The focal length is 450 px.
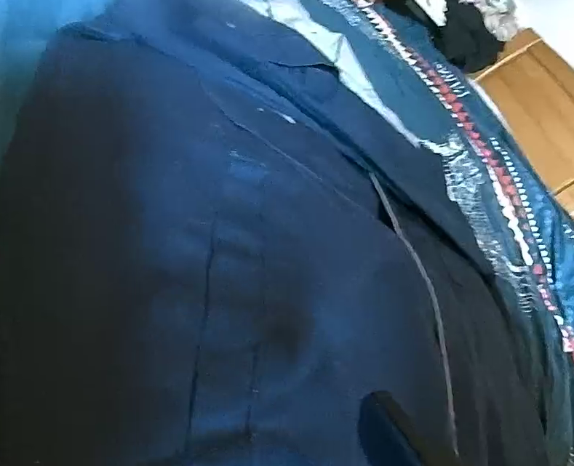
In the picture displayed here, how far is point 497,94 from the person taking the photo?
1.628m

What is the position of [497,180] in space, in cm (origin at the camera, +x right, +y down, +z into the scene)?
(49.2, -12.4, 94.8)

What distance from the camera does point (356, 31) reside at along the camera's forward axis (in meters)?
0.862

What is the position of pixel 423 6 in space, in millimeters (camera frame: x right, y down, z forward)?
(575, -871, 1542)

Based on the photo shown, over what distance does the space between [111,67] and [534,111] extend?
1723 mm

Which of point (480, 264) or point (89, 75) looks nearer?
point (89, 75)

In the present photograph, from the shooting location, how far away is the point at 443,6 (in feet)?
5.146

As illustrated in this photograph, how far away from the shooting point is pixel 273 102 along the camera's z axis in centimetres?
29.8

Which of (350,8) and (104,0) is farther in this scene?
(350,8)

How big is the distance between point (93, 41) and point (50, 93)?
0.057 m

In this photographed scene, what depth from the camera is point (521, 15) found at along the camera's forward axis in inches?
65.02

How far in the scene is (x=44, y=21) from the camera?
0.194 metres

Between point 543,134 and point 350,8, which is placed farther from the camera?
point 543,134

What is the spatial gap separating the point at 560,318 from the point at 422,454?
84.8 cm

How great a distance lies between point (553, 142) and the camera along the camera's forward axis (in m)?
1.404

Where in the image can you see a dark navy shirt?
[227,234]

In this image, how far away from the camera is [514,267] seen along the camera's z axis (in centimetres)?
68.1

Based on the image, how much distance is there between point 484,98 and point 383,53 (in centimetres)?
85.5
